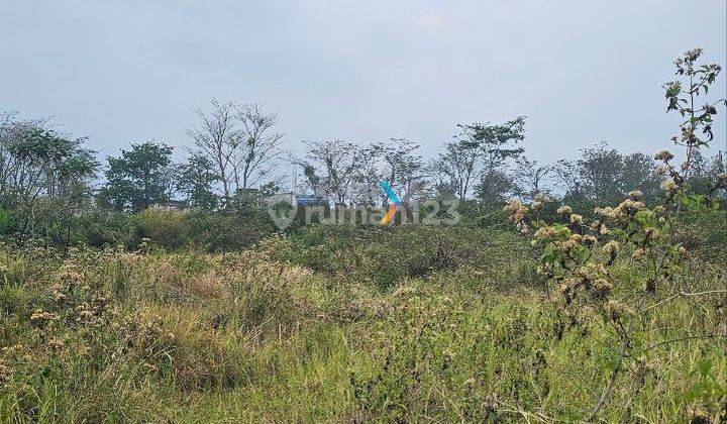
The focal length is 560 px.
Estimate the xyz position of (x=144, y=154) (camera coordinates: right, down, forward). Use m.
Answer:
(-12.08, -3.15, 30.80)

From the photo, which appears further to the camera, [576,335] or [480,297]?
[480,297]

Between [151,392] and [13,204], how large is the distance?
12.7m

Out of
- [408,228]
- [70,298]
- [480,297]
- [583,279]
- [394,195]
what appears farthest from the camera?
[394,195]

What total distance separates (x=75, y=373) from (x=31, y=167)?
12.3 metres

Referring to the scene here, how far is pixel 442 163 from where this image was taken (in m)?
27.6

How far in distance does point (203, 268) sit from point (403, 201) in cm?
1539

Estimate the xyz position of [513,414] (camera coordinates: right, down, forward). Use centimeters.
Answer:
(70, 95, 261)

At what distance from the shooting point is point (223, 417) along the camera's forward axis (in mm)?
3283

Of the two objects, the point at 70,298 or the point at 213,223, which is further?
the point at 213,223

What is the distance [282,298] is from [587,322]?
288 centimetres

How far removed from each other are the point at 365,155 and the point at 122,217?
39.3 feet

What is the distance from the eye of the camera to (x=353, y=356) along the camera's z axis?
3848 mm

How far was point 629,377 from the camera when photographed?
2832 millimetres

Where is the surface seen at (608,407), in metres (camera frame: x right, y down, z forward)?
(1.16, 0.92, 2.64)

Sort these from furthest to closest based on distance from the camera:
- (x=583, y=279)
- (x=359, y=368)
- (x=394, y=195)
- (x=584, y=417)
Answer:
(x=394, y=195), (x=359, y=368), (x=584, y=417), (x=583, y=279)

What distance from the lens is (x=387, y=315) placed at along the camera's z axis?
14.1 feet

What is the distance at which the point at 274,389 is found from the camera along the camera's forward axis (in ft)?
11.8

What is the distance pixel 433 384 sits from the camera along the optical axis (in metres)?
2.78

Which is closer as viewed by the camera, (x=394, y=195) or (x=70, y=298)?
(x=70, y=298)

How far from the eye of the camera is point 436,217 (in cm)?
1858

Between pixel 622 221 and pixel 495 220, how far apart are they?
53.6ft

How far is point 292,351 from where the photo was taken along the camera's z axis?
169 inches
